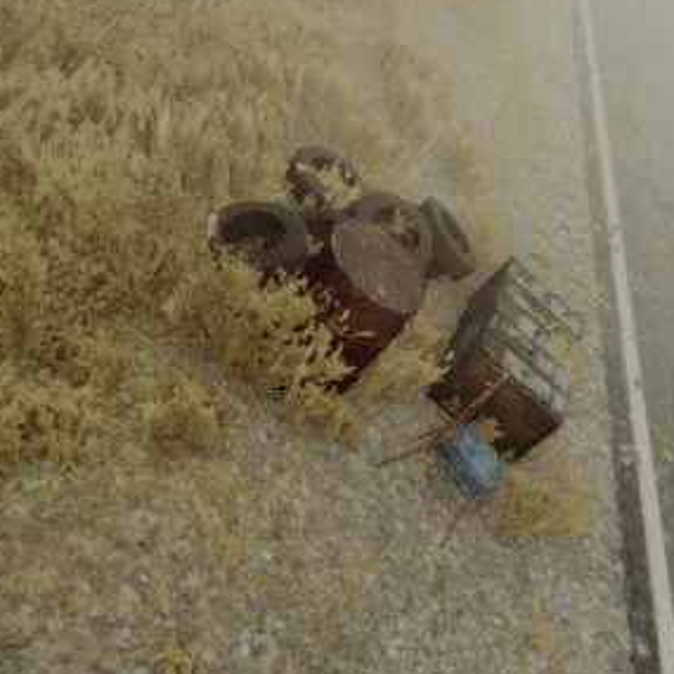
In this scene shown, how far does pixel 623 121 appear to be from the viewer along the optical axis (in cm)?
1066

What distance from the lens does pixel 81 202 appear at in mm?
4088

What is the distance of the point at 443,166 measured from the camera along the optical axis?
7.08m

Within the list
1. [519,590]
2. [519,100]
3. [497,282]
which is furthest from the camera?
[519,100]

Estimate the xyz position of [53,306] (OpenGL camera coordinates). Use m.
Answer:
(-1.30, 0.10, -3.79)

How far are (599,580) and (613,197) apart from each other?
17.6 ft

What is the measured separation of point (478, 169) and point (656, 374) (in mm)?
2412

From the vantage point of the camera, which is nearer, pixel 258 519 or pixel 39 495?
pixel 39 495

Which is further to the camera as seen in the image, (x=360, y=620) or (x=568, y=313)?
(x=568, y=313)

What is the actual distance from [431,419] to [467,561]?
3.32ft

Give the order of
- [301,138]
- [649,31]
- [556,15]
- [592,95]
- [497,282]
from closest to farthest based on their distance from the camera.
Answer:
[497,282]
[301,138]
[592,95]
[556,15]
[649,31]

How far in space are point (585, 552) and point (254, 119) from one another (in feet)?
12.0

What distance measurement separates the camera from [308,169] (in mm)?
5531

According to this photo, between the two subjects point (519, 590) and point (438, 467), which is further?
point (438, 467)

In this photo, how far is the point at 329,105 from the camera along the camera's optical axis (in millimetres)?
6232

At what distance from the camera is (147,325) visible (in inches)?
167

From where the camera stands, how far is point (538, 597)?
4212mm

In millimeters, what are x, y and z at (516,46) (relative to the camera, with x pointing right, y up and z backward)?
(2278, 3455, -10095)

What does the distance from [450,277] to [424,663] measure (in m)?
2.87

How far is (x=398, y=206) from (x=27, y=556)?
3256 millimetres

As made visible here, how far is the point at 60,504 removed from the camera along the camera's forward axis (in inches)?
130

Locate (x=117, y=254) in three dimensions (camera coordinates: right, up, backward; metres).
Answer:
(-1.06, 0.36, -4.06)

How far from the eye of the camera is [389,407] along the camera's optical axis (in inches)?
186
